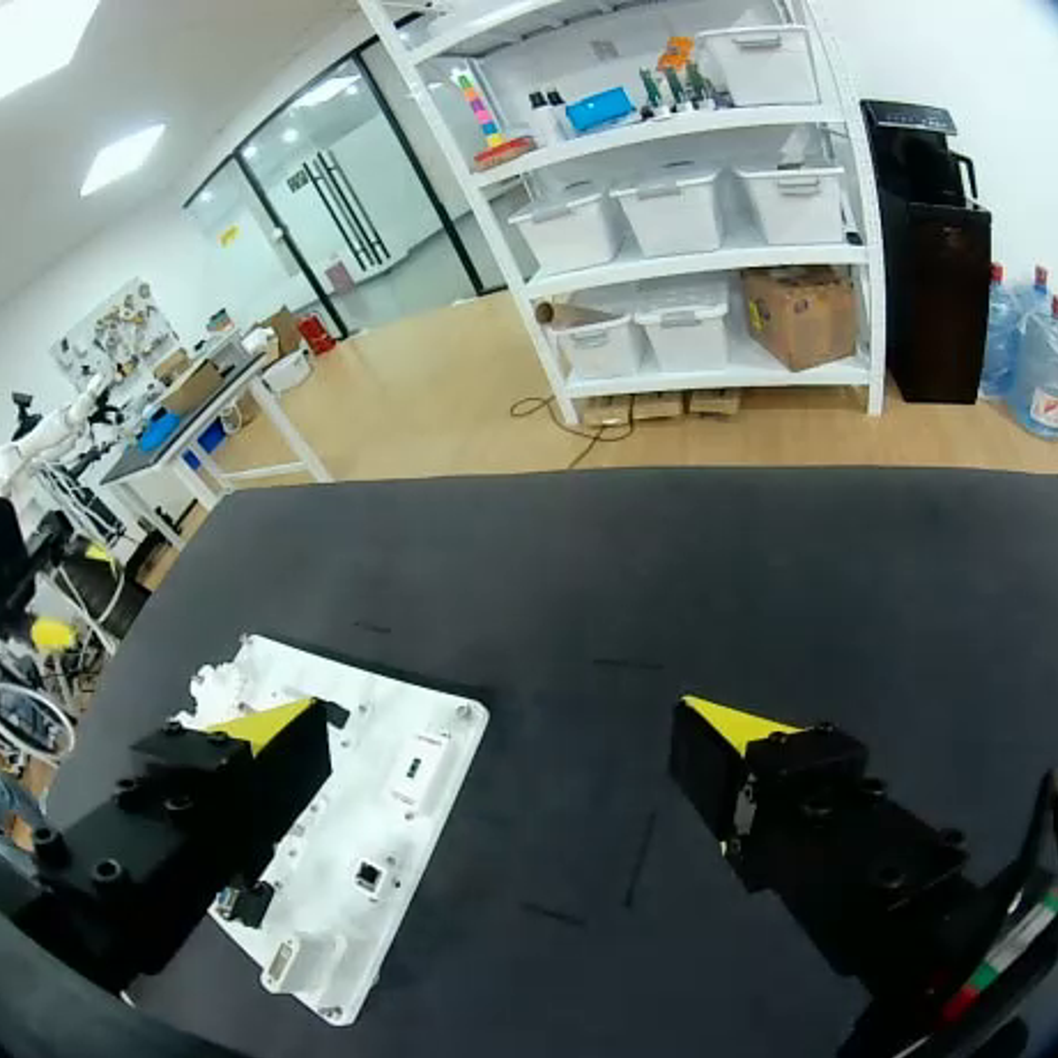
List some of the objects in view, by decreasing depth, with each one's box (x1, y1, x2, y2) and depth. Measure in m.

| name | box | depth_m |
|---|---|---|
| cardboard box | [262, 308, 301, 356] | 3.158 |
| cardboard box | [580, 396, 632, 428] | 1.634 |
| cardboard box | [161, 361, 223, 416] | 1.532 |
| cardboard box | [632, 391, 683, 421] | 1.510 |
| white storage bin | [552, 313, 646, 379] | 1.426 |
| cardboard box | [688, 389, 741, 416] | 1.400 |
| white metal shelf | [566, 331, 872, 398] | 1.307 |
| white storage bin | [635, 278, 729, 373] | 1.281 |
| white storage bin | [508, 182, 623, 274] | 1.171 |
| cardboard box | [743, 267, 856, 370] | 1.089 |
| white metal shelf | [524, 223, 867, 299] | 1.029 |
| white storage bin | [610, 161, 722, 258] | 1.003 |
| white storage bin | [736, 166, 844, 246] | 0.865 |
| white plastic panel | [177, 637, 488, 1026] | 0.246 |

